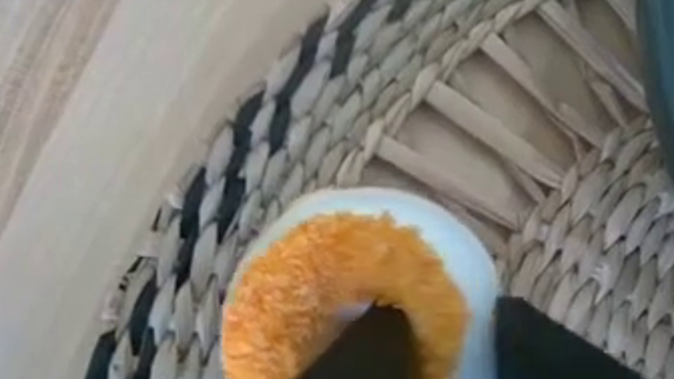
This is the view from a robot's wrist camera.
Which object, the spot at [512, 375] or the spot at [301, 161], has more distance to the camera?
the spot at [301, 161]
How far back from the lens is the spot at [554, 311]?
0.128 m
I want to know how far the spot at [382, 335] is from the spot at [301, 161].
0.051 m
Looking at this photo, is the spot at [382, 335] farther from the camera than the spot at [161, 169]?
nope
